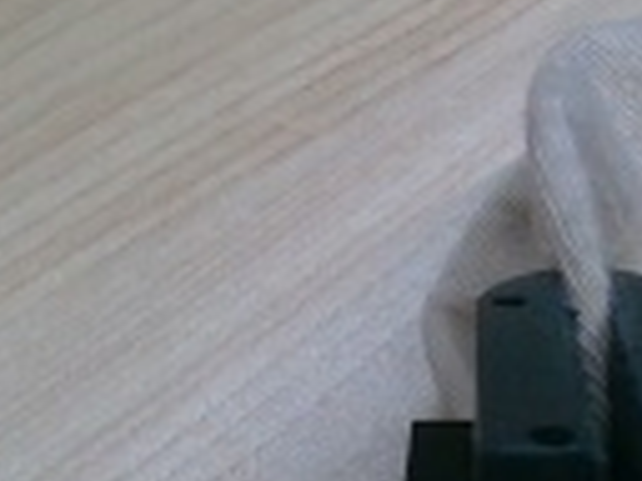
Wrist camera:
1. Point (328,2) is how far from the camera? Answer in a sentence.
I'd estimate 20.2 centimeters.
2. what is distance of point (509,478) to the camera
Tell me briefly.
Roughly 7.6 centimeters from the viewpoint.
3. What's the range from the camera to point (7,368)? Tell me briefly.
16.7 centimeters or so.
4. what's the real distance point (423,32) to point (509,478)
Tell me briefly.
Looks like 13.1 centimeters.
